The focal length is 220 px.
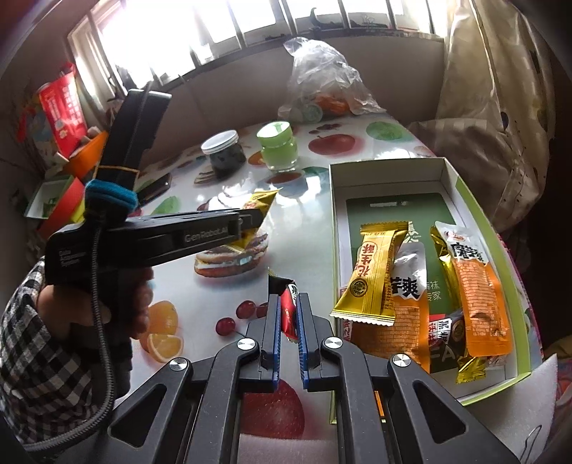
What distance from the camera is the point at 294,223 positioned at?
246mm

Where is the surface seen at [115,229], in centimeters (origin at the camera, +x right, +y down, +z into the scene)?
(-8.1, -0.6, 8.2)

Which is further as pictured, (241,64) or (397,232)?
(241,64)

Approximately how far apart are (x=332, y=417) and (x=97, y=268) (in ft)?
0.480

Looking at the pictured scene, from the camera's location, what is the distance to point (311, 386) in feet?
0.216

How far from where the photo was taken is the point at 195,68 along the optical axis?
0.432 metres

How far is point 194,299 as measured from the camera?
214 mm

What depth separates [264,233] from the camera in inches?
9.74

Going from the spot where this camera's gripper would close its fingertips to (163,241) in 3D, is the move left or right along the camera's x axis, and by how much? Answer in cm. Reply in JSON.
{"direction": "left", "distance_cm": 6.0}

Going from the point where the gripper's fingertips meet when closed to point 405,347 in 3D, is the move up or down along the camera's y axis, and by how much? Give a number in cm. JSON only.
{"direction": "down", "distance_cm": 2.6}

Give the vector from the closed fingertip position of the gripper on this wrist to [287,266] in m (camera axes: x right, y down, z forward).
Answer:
(0.001, -0.013, 0.082)

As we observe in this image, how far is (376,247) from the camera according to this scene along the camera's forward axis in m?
0.137

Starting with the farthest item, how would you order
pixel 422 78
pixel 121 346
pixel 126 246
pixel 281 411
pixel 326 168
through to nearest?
pixel 422 78 → pixel 326 168 → pixel 281 411 → pixel 121 346 → pixel 126 246

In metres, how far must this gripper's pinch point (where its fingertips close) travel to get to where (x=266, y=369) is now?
0.060

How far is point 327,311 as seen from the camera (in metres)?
0.172

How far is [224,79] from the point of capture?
45.8 centimetres

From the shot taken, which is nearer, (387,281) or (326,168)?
(387,281)

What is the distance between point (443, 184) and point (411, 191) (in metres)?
0.049

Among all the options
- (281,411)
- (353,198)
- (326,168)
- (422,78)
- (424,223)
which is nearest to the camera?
(281,411)

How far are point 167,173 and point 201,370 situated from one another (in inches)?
21.70

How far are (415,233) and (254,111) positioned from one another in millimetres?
531

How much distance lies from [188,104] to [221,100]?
0.102 metres

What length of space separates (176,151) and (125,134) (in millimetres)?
616

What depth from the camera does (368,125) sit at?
1.193 feet

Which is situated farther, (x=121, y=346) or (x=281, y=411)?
(x=281, y=411)

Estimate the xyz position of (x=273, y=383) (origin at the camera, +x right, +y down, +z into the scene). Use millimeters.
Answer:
(-4, 49, 65)

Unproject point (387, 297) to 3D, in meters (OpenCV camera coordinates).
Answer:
(0.060, 0.032, 0.117)
